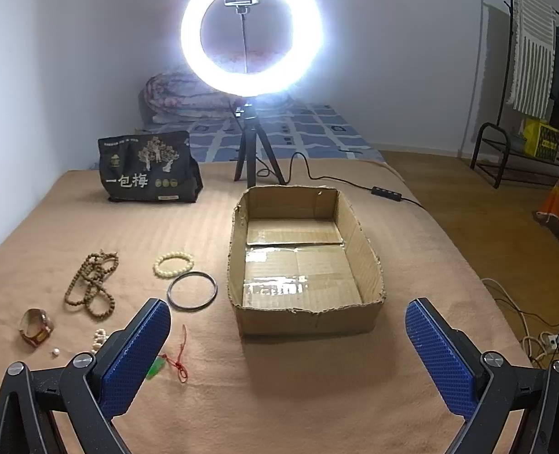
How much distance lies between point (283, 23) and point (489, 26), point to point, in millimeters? ~2095mm.
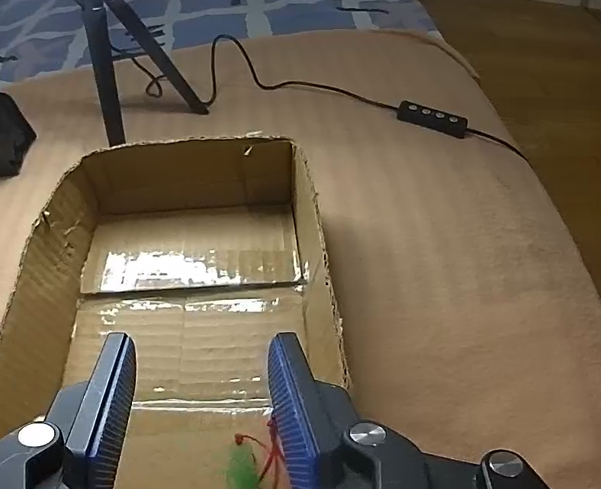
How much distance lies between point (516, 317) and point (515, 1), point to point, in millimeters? ~1725mm.
